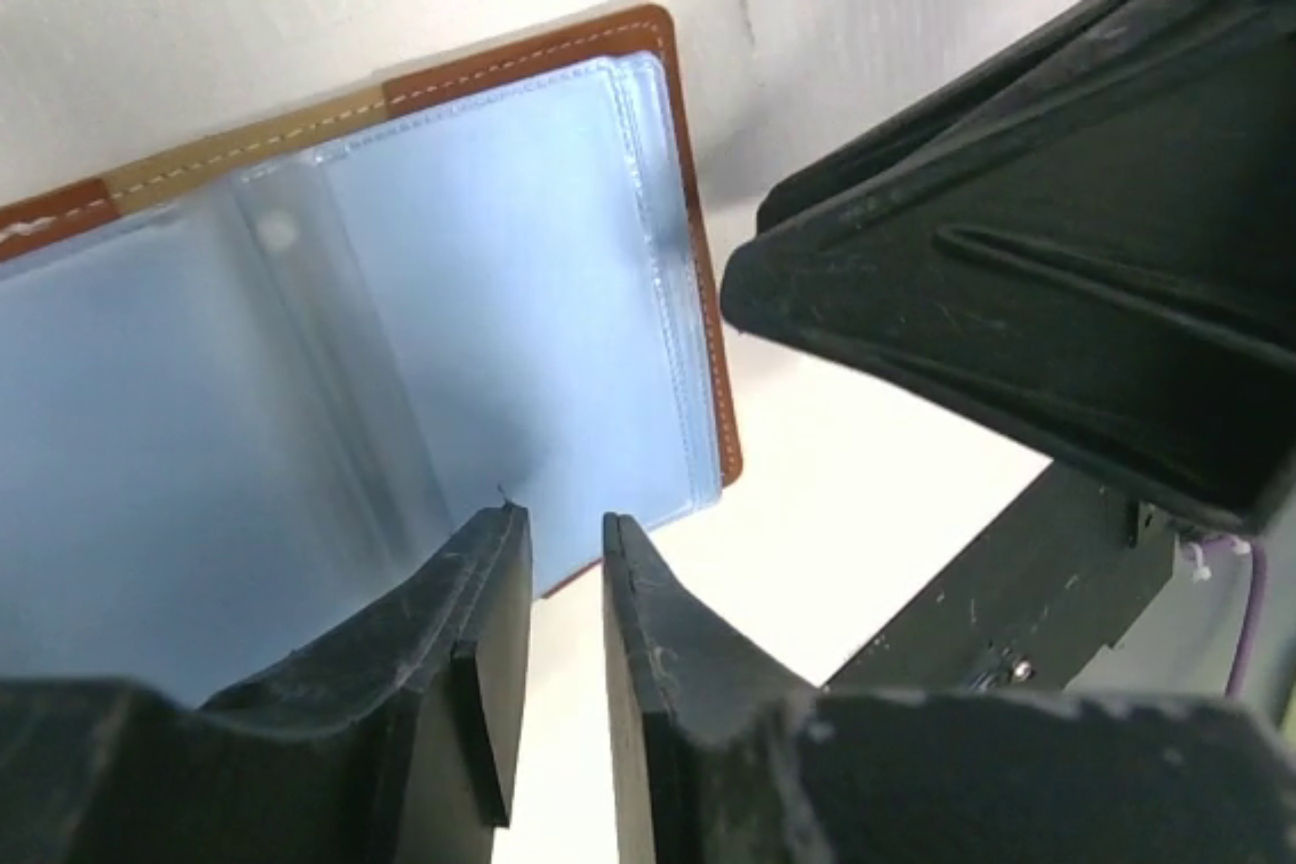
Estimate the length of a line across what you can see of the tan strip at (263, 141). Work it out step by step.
Actual size ~ 4.2 cm
Endpoints: (113, 195), (382, 99)
Apparent size = sqrt((382 - 113)**2 + (195 - 99)**2) = 286 px
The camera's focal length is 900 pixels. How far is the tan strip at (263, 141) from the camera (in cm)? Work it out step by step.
Depth = focal length * actual size / apparent size = 900 * 4.2 / 286 = 13.2 cm
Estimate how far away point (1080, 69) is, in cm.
11.6
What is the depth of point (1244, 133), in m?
0.107
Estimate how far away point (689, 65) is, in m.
0.174
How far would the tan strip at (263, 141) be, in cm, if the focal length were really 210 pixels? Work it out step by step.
Depth = focal length * actual size / apparent size = 210 * 4.2 / 286 = 3.1 cm
